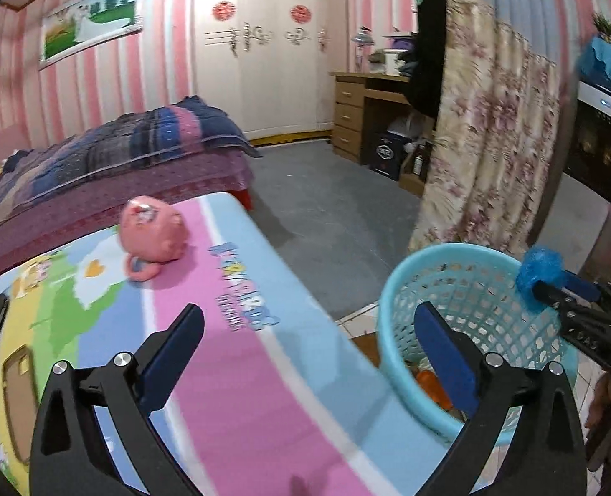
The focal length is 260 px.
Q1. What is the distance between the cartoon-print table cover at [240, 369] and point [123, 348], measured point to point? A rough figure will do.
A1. about 12 cm

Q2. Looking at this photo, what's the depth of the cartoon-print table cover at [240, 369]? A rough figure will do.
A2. about 19 cm

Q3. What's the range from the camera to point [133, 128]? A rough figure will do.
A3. about 93 cm

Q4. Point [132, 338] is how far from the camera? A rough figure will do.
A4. about 20 cm

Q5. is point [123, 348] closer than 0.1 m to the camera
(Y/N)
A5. N

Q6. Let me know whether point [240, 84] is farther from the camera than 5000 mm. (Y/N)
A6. N

